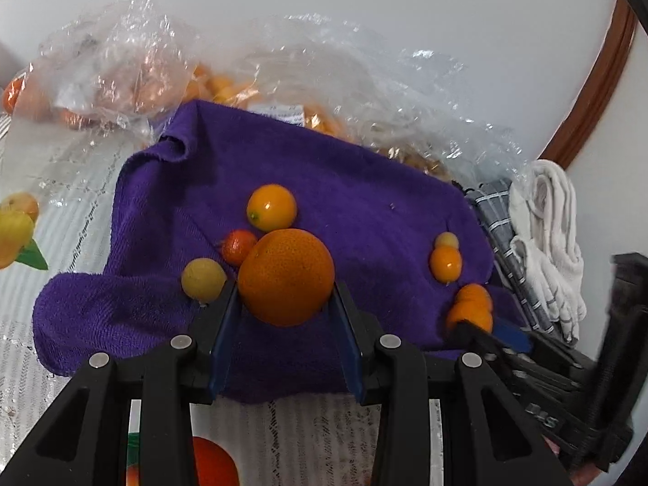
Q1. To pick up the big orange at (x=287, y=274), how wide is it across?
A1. 3.5 centimeters

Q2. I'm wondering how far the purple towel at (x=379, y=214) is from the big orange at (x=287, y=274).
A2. 18.7 centimeters

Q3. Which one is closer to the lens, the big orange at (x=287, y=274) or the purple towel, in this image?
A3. the big orange

